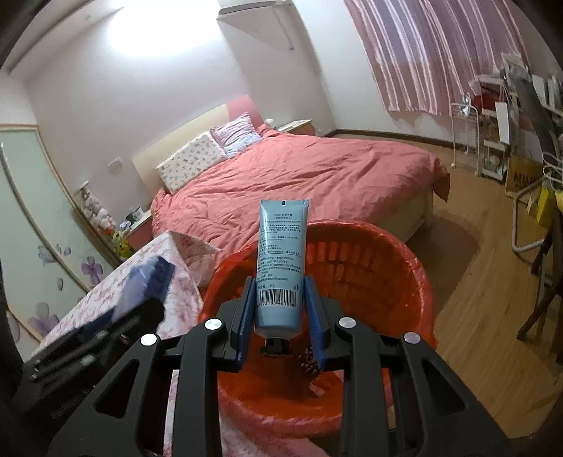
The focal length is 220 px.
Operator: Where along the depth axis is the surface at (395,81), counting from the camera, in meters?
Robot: Roughly 1.608 meters.
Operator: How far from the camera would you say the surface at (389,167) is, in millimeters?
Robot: Roughly 835 millimeters.
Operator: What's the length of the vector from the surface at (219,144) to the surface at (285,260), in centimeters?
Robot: Roughly 221.9 centimeters.
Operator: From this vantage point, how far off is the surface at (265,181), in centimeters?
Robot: Roughly 123.0 centimeters.
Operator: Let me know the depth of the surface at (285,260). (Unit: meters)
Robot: Roughly 0.123 meters.
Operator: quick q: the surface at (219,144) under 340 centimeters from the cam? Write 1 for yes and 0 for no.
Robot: 1
